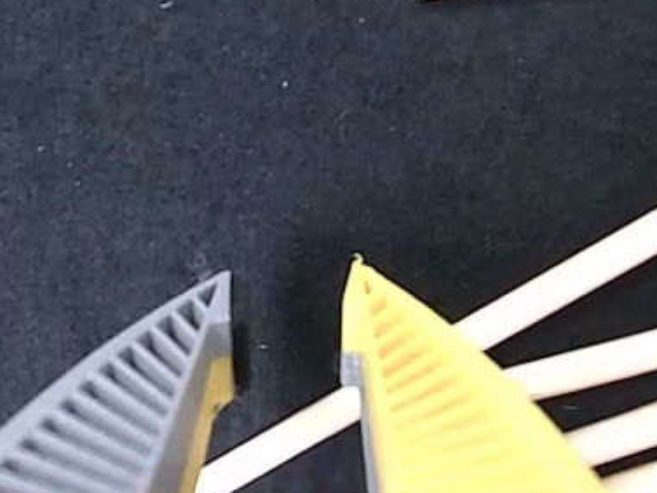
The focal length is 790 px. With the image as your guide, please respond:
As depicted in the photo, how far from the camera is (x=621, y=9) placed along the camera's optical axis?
0.125 m

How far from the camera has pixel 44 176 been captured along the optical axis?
0.458 ft

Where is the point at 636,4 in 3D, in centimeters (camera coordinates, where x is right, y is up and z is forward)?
(4.8, 3.8, 12.5)

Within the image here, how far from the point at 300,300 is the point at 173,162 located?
0.107 ft

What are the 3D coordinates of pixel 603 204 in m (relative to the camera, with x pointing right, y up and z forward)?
(0.044, 0.007, 0.129)

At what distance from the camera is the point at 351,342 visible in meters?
0.116

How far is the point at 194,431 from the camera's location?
0.340ft

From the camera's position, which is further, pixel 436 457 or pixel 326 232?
pixel 326 232

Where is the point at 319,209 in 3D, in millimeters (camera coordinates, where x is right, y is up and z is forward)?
(-1, 6, 134)

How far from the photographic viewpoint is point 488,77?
0.129m

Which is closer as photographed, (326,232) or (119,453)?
(119,453)

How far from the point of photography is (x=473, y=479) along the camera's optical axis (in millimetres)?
89

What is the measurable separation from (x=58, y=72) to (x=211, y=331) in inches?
2.35

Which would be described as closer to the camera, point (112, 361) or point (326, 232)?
point (112, 361)

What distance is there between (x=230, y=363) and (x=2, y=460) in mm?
37

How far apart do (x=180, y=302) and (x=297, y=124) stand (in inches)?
1.47

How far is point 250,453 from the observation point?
140mm

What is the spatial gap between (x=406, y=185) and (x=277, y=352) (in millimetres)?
36

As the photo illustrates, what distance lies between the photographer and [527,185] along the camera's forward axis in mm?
130

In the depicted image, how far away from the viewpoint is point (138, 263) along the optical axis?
13.9cm

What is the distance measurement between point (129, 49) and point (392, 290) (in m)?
0.063
